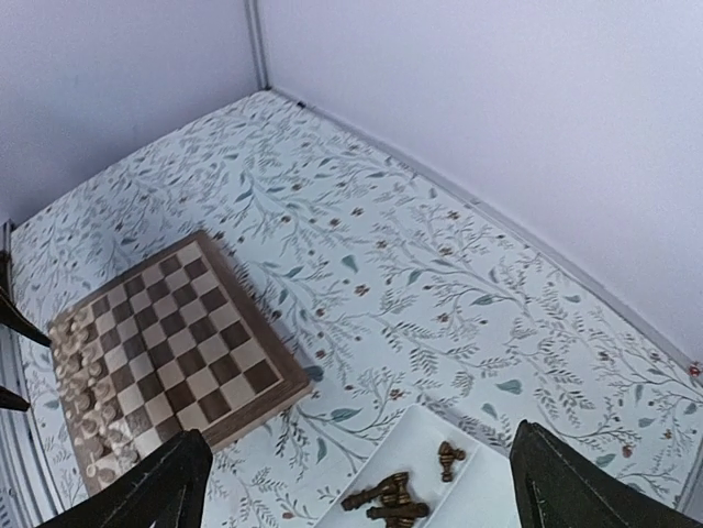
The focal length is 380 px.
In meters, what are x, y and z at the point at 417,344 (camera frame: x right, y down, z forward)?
(0.074, 0.095, 0.420)

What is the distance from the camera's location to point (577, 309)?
438 millimetres

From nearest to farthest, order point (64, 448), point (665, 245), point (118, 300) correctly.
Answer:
point (64, 448) → point (665, 245) → point (118, 300)

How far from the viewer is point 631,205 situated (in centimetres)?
38.2

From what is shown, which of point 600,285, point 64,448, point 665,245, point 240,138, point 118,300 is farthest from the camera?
point 240,138

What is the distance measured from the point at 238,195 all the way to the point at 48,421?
1.496 ft

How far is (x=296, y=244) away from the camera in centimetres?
52.3

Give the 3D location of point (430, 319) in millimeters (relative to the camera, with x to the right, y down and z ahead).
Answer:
(92, 69, 442)

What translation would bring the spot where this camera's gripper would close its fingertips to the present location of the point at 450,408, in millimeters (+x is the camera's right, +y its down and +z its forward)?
(103, 104, 277)

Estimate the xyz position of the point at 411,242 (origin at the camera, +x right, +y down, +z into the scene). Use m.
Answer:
(0.081, -0.027, 0.520)

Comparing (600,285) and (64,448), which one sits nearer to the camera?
(64,448)

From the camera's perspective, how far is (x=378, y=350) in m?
0.418

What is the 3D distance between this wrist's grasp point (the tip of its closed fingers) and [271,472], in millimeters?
299

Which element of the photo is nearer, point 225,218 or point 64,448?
point 64,448

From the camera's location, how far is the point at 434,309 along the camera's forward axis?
0.450 m

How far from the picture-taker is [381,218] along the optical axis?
552 mm

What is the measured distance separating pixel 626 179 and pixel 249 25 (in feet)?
2.813

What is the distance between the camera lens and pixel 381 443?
1.136 ft

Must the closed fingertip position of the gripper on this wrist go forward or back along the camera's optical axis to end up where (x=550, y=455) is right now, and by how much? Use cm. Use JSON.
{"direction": "back", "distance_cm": 1.9}

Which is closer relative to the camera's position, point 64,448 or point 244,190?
point 64,448

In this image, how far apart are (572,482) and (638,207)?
0.455 meters

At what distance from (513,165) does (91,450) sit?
66.0cm

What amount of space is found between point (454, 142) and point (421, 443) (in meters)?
0.445

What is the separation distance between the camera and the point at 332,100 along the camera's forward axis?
2.452ft

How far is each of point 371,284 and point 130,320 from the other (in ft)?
1.041

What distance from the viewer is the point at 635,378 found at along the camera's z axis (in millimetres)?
367

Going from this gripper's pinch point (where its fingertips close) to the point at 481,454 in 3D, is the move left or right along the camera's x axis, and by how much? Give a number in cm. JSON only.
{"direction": "right", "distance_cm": 12.5}
